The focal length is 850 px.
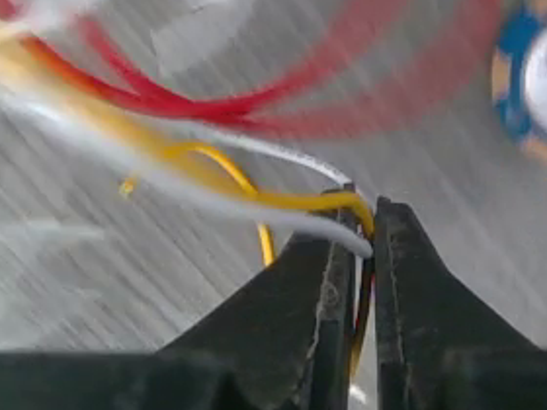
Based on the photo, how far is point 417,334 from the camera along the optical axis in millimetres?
84

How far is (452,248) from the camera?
0.188 m

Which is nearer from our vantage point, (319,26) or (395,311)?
(395,311)

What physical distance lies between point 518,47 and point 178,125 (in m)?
0.072

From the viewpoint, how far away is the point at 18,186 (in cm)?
19.1

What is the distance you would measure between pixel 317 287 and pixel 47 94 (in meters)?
0.101

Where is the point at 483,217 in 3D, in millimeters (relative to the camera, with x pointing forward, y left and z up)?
(184, -47, -3)

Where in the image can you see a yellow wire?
[190, 164]

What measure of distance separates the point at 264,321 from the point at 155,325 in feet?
0.385

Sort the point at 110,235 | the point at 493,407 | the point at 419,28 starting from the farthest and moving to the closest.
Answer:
the point at 110,235, the point at 419,28, the point at 493,407

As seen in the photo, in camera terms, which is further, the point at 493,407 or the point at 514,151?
the point at 514,151

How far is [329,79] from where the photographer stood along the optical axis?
0.173 meters

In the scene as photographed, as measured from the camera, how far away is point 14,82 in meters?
0.180

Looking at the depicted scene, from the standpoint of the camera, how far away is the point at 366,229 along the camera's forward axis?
0.457 feet

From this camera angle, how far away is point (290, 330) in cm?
8.7

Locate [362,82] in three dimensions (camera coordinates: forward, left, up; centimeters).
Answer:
(17.3, -1.9, 2.5)

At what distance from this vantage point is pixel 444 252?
0.188 metres

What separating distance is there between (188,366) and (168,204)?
6.05 inches
